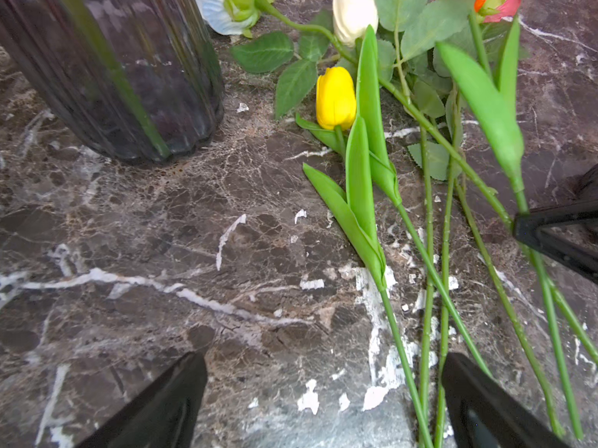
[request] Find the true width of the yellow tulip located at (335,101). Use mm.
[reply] Around 31 mm
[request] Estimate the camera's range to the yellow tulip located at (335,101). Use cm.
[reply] Around 20 cm
